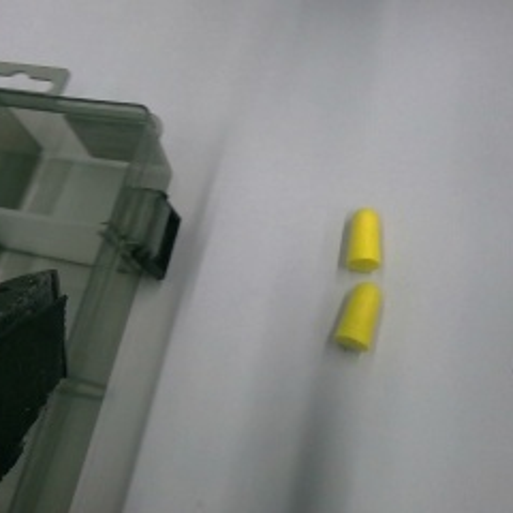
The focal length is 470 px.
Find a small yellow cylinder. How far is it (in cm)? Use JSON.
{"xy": [355, 332], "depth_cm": 16.2}
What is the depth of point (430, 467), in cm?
15.6
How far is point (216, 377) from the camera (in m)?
0.172
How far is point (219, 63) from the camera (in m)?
0.227
